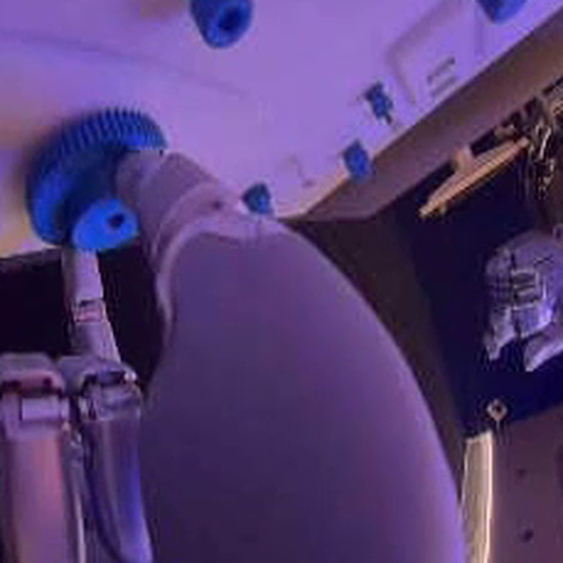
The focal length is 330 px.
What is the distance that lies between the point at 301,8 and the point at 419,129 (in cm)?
29.1

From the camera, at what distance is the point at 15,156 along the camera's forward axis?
0.283ft

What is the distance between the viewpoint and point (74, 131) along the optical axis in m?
0.096

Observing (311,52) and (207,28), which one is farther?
(311,52)

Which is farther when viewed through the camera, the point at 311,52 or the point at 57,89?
the point at 311,52

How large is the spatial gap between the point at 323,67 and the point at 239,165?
0.236ft

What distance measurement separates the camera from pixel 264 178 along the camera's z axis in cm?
24.0

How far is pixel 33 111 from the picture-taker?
79mm

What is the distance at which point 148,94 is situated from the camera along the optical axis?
0.107 meters

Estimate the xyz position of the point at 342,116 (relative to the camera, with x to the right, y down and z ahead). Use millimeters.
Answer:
(46, -89, 224)

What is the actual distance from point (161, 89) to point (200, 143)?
0.048 metres

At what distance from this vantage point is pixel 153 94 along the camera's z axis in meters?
0.108

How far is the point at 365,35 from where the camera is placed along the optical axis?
0.149 m

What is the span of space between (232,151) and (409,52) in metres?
0.112

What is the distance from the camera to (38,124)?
0.084m

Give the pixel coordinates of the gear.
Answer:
(94, 175)

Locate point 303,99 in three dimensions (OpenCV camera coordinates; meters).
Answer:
(0.015, -0.078, 0.175)
